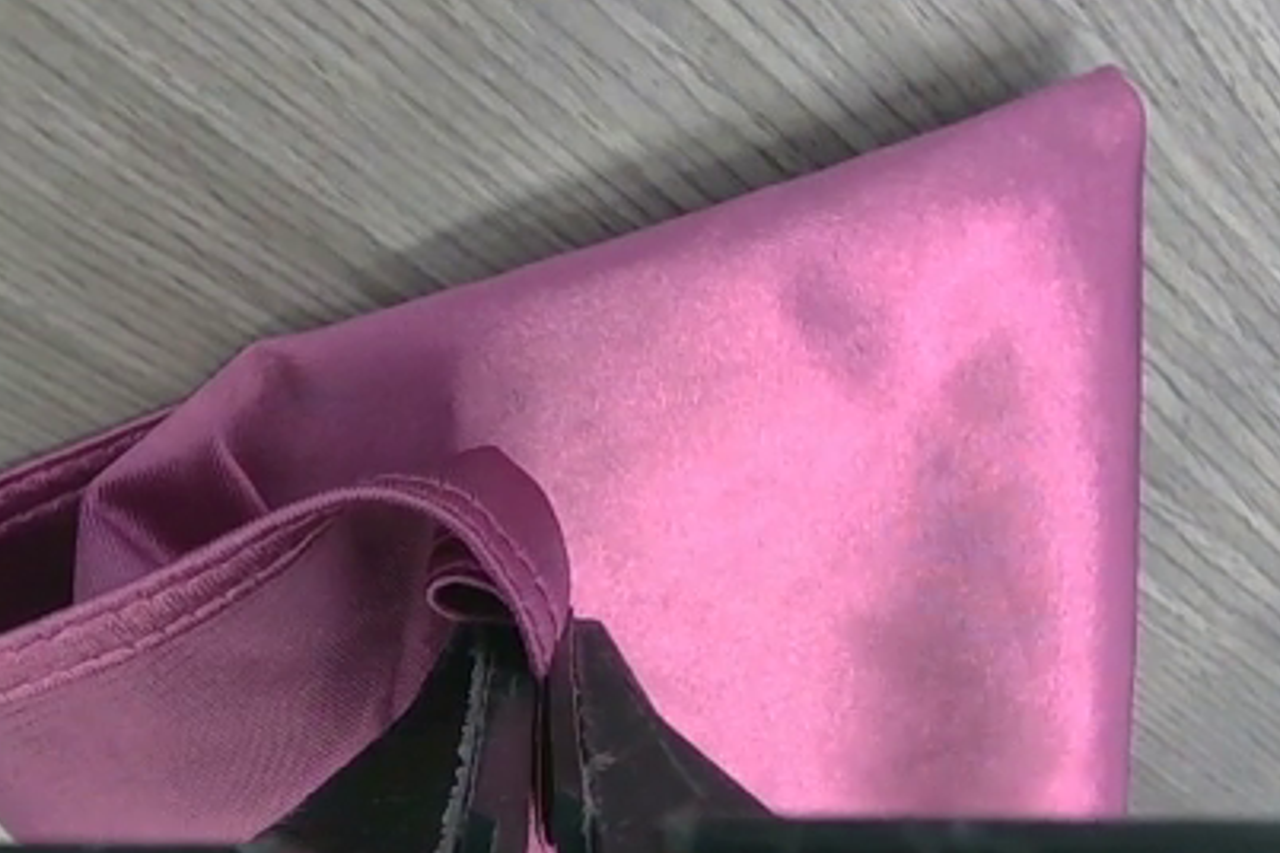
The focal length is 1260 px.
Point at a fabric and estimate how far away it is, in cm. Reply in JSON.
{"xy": [803, 431], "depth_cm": 17.3}
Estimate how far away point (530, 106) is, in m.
0.15
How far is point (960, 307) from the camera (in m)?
0.17
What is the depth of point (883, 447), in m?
0.18
